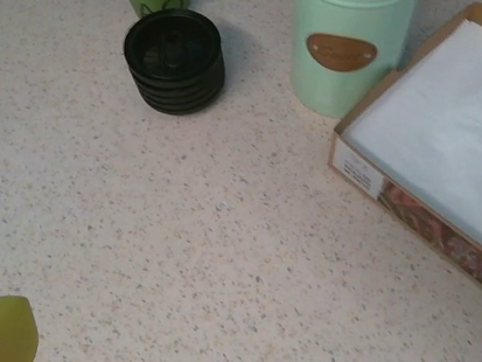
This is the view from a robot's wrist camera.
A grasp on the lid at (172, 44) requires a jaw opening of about 9 centimeters.
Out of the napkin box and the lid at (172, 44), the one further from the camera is the lid.
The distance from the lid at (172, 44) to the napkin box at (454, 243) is 31 centimeters.
